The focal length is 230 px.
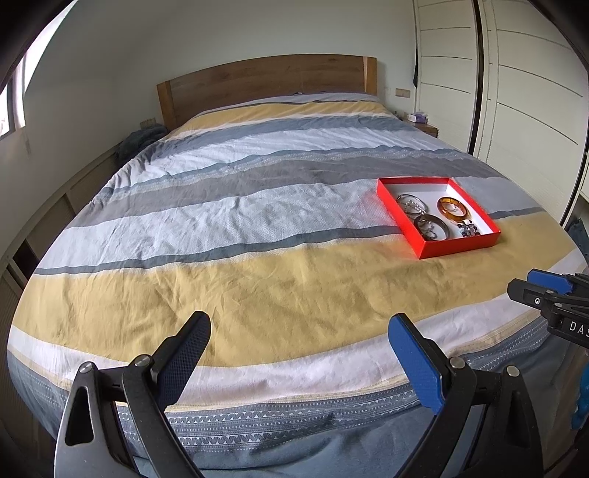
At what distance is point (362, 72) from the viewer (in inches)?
57.17

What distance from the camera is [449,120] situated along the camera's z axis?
53.96 inches

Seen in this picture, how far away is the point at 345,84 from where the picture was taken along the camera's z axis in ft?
4.98

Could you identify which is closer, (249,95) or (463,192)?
(463,192)

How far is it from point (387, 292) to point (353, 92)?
1853 millimetres

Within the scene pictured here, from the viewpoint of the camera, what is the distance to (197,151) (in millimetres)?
856

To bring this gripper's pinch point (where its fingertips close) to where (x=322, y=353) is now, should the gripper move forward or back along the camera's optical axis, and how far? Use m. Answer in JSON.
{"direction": "forward", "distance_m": 0.092}

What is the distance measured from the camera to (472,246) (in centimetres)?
31.9

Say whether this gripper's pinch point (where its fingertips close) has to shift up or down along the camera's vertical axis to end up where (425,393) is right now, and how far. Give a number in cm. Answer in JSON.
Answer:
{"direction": "down", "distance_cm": 1.9}

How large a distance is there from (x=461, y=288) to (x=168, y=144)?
4.846 ft

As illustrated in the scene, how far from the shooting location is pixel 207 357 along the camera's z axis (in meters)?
0.23

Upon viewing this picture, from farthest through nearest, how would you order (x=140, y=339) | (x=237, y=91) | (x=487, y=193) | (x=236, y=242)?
(x=237, y=91) → (x=487, y=193) → (x=236, y=242) → (x=140, y=339)

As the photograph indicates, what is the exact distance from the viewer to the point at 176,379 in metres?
0.07

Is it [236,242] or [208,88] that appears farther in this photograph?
[208,88]

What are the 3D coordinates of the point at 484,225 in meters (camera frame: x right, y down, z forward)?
(0.384, -0.051, 0.355)

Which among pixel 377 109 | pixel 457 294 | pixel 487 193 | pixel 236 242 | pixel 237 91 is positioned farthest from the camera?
pixel 237 91

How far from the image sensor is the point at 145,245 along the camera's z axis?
1.258ft

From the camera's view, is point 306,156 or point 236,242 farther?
point 306,156

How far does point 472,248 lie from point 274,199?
0.40 metres

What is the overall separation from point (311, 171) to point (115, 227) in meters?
0.54

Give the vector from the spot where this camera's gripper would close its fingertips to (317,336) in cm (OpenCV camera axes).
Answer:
(2.0, 6.0, 10.8)

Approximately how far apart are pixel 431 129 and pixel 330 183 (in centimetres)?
177.1

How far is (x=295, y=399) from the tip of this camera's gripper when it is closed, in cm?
12.2

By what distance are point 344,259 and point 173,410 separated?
0.978 feet

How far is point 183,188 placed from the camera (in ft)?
1.88

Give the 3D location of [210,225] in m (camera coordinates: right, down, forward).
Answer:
(-0.172, -0.048, 0.414)

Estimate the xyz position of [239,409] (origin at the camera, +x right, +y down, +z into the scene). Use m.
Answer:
(-0.057, 0.151, 0.171)
